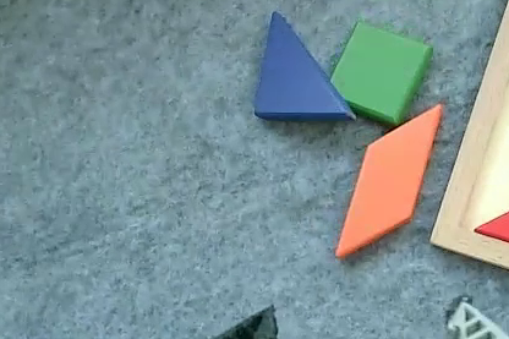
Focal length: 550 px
<question>If you stood beside the camera facing the same way as the lens, which side is the green square on, left or right?</question>
<answer>Right.</answer>
<question>Suppose a toy car drives from the green square straight to the photo's left side. Does it have to cross the middle of the photo?</question>
<answer>Yes.</answer>
